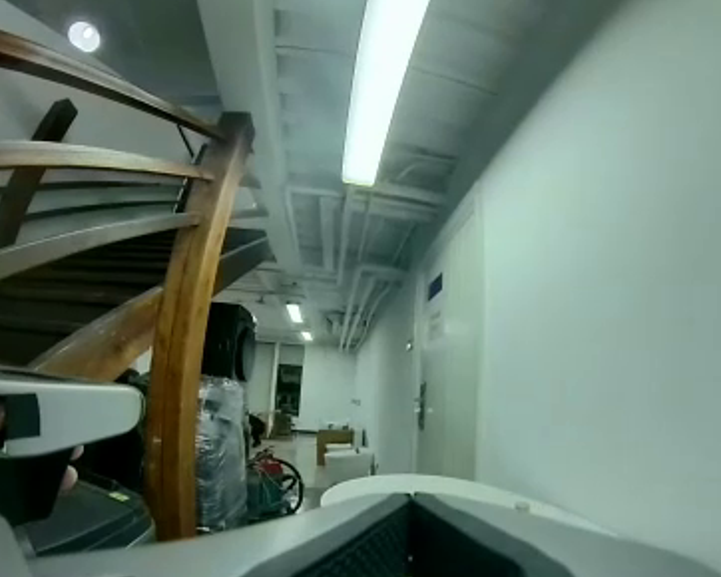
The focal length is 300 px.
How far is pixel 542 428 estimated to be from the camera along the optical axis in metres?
0.57

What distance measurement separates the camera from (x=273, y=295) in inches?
115.60

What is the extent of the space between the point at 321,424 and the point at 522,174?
3342mm

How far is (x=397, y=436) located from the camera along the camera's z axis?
1.96m

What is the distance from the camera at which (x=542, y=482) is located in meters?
0.53

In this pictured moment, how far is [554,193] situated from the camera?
0.66 m

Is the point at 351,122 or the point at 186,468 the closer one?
the point at 186,468

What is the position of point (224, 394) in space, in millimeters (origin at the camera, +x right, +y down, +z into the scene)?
(-636, 461, 1291)

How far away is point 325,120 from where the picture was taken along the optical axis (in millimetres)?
1360

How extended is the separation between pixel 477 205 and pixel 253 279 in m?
2.24

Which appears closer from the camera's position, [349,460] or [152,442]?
[152,442]

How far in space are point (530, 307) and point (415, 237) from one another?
134.6 cm

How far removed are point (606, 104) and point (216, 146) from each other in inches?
47.65

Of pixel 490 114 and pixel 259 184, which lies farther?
pixel 259 184

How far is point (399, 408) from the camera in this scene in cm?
198.8

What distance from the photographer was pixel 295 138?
1.47 meters

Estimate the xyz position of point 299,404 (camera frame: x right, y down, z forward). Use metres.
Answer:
(-0.747, 1.346, 3.394)

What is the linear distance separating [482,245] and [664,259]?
0.70 meters

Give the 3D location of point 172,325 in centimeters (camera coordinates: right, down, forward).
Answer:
(-59.8, 9.5, 90.4)

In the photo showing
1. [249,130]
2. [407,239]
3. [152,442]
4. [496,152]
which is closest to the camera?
[152,442]

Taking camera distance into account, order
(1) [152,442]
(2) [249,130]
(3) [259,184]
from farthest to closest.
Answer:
(3) [259,184]
(2) [249,130]
(1) [152,442]

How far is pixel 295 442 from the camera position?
3346 millimetres

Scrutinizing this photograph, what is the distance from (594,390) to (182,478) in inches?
44.82
